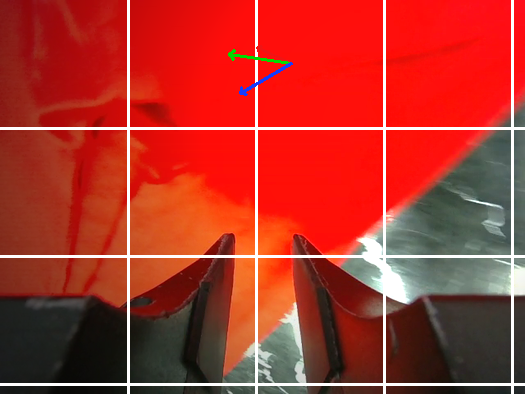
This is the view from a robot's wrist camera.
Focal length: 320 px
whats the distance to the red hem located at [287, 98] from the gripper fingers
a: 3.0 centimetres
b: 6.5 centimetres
b

